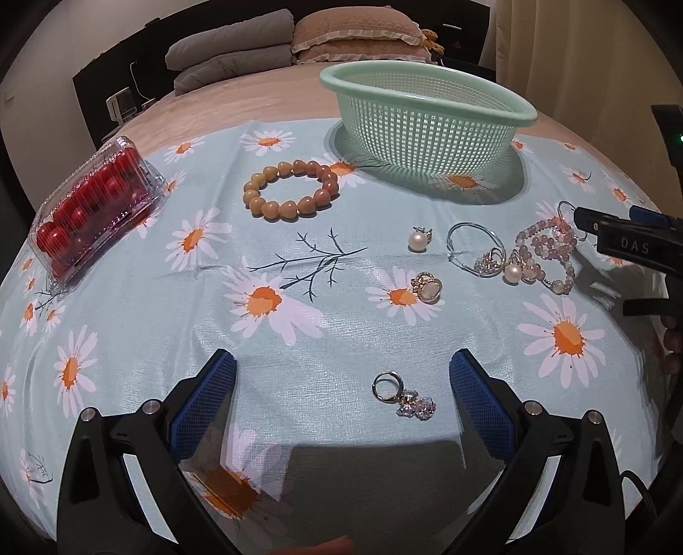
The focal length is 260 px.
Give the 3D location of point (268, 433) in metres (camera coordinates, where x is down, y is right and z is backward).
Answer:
(0.061, -0.028, -0.088)

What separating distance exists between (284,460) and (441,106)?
0.20m

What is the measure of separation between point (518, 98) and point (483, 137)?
0.394ft

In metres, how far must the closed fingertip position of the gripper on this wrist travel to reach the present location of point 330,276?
0.04

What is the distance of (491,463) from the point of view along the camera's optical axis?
0.245 ft

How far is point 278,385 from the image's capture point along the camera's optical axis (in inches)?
3.98

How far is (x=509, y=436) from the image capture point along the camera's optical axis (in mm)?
54

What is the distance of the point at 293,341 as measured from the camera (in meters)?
0.12

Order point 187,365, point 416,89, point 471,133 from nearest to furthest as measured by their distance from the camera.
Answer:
point 187,365, point 471,133, point 416,89

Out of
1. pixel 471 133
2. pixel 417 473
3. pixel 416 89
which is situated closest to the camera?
pixel 417 473

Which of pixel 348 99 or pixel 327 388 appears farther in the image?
pixel 348 99

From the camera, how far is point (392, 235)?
0.523 feet

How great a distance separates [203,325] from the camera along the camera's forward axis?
11.9 centimetres

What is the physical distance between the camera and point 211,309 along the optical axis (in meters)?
0.12

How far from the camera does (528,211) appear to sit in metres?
0.18

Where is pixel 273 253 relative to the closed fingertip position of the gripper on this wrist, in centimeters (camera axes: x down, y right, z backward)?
(-4.9, -3.9, -2.0)

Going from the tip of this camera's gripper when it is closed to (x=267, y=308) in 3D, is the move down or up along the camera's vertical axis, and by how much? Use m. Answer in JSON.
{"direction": "up", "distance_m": 0.019}

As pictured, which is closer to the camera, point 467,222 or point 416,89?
point 467,222

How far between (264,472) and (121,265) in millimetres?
184

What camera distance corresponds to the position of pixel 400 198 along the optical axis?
0.594 feet

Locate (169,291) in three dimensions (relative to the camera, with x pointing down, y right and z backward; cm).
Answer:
(0.8, -10.3, -13.3)

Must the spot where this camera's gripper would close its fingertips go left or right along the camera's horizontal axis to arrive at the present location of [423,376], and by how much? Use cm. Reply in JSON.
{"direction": "right", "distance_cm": 3.5}

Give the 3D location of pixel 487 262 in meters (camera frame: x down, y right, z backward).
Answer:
(-0.010, 0.091, -0.145)

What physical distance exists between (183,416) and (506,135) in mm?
240

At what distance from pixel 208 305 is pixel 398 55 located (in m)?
1.40

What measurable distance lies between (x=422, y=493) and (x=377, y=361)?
6.1 cm

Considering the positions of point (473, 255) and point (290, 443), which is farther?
point (473, 255)
